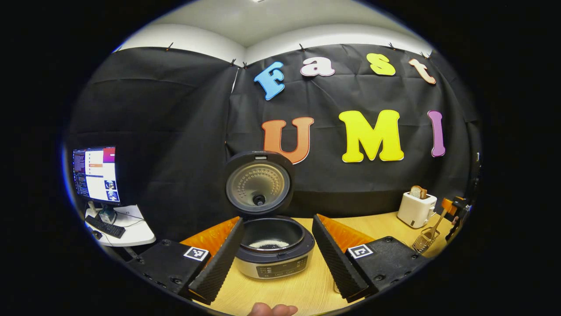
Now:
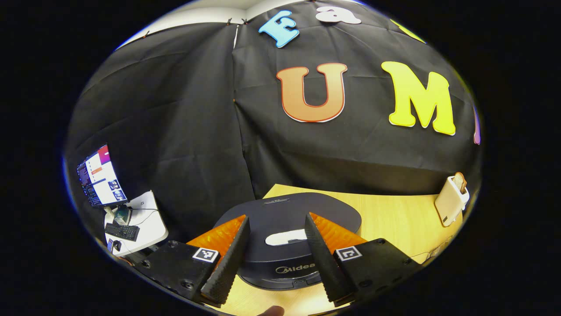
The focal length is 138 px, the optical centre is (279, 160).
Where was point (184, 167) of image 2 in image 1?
[174, 191]
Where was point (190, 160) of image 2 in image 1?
[181, 186]
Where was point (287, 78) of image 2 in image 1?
[269, 129]
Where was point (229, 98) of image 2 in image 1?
[221, 140]
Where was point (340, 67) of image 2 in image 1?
[309, 120]
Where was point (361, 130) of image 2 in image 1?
[321, 169]
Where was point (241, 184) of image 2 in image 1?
[222, 214]
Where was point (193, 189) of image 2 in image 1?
[179, 212]
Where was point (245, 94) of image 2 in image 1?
[235, 138]
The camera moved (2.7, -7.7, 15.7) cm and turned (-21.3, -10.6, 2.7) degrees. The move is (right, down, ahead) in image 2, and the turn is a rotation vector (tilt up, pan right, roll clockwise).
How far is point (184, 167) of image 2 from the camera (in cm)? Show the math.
In image 1: (174, 191)
Lens distortion: too large to triangulate
Estimated depth ≈ 64.7 cm
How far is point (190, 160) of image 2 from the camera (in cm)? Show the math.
In image 1: (181, 186)
Lens distortion: too large to triangulate
Estimated depth ≈ 65.7 cm
